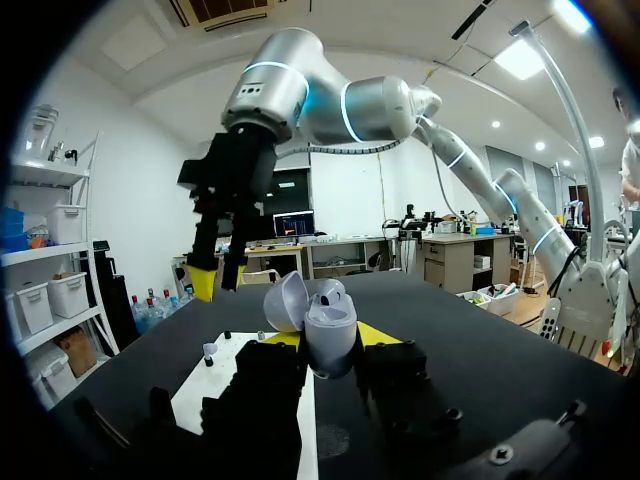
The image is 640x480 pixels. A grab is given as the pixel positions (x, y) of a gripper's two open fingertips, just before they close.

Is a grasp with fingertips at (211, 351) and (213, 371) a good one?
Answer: Yes

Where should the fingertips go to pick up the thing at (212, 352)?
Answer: [[200, 369], [224, 350]]

